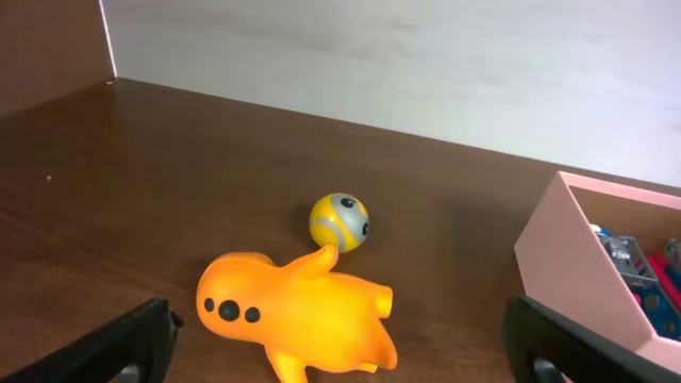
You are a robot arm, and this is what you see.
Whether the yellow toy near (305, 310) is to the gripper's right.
No
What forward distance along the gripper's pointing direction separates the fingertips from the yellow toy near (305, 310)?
Approximately 3.7 in.
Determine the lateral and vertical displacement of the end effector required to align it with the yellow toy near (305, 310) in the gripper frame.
Left: 0.9 in, then down: 3.7 in.
